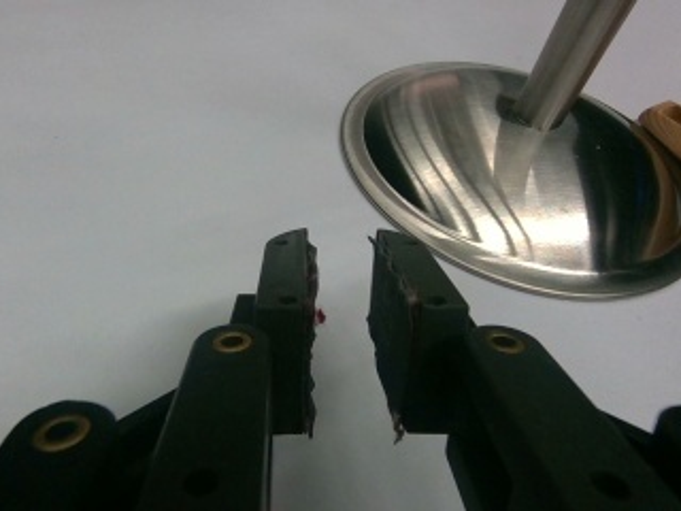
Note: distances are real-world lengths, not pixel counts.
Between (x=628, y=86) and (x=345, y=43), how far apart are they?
15.3cm

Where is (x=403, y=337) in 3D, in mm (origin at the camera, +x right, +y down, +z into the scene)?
(11, 14, 82)

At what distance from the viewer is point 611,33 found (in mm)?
158

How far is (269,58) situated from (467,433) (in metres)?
0.207

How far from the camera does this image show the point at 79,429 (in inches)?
2.18

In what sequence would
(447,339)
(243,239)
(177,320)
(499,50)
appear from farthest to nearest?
(499,50)
(243,239)
(177,320)
(447,339)

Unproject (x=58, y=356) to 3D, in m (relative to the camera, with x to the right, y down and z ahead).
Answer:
(-0.074, 0.027, 0.115)

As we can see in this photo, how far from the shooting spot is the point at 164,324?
126 mm

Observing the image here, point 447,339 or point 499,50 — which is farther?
point 499,50

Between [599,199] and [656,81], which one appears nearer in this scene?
[599,199]

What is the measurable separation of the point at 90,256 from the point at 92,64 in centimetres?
11.6

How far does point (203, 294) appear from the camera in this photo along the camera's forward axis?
0.440 feet

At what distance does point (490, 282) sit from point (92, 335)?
12.2cm

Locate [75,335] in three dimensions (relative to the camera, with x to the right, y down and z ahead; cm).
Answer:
(-7.2, 2.2, 11.9)

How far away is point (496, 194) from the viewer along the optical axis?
0.176 m

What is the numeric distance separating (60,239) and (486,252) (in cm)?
13.8

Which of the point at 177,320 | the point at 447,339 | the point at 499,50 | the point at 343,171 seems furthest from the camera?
the point at 499,50

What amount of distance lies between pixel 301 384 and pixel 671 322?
13.7 centimetres

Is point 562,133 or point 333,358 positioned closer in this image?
point 333,358

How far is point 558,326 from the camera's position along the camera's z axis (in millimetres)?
148

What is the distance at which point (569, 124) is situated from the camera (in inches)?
8.39

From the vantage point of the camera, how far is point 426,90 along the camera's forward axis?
0.217 m

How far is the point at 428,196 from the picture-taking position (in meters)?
0.171
